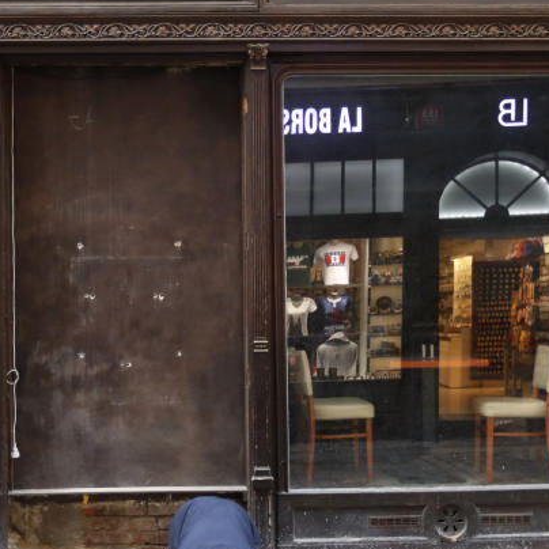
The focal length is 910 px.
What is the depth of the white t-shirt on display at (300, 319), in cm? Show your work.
Opposite edges: (301, 297), (301, 337)
Actual span ≈ 28.9 cm
Apparent span = 337 − 297 = 40 px
Depth = focal length × actual span ÷ apparent span = 910 × 28.9 ÷ 40 = 657.5 cm
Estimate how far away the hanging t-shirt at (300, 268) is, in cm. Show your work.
Opposite edges: (300, 243), (299, 288)
Actual span ≈ 32.4 cm
Apparent span = √((300 − 299)² + (288 − 243)²) = 45 px
Depth = focal length × actual span ÷ apparent span = 910 × 32.4 ÷ 45 = 655.2 cm
